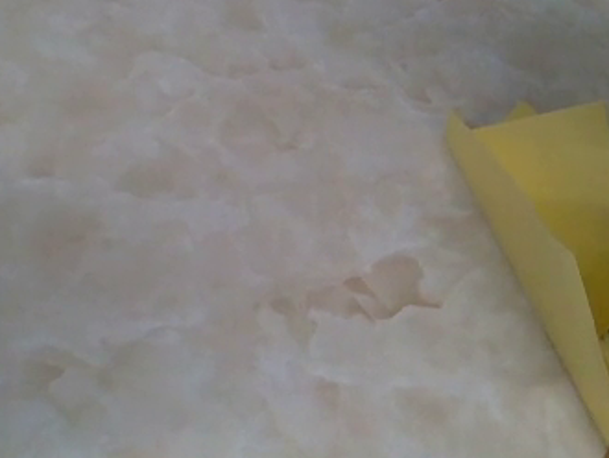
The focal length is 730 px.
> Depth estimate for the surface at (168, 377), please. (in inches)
10.5 inches
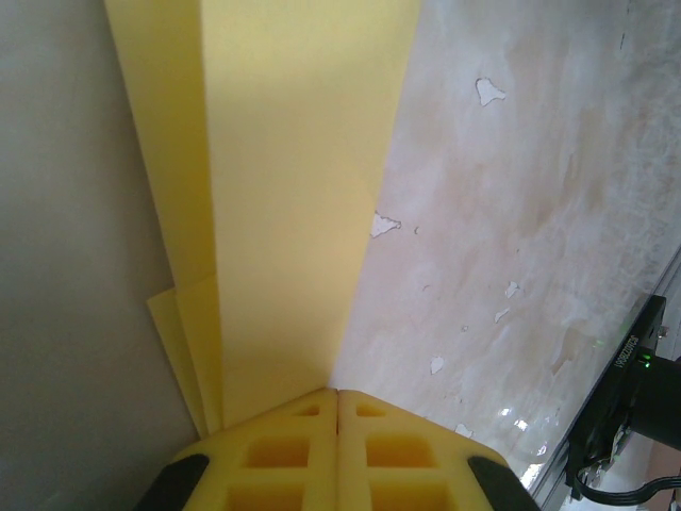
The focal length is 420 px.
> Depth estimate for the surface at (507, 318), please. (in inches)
6.1 inches
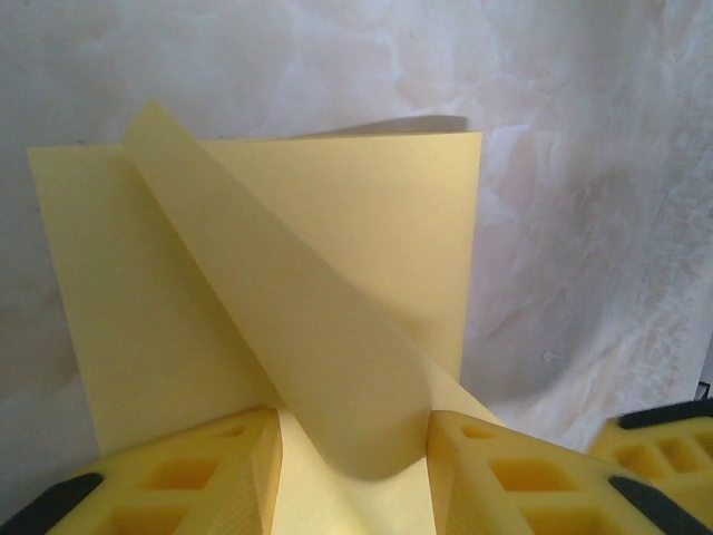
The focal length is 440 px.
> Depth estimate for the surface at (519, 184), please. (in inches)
5.5 inches
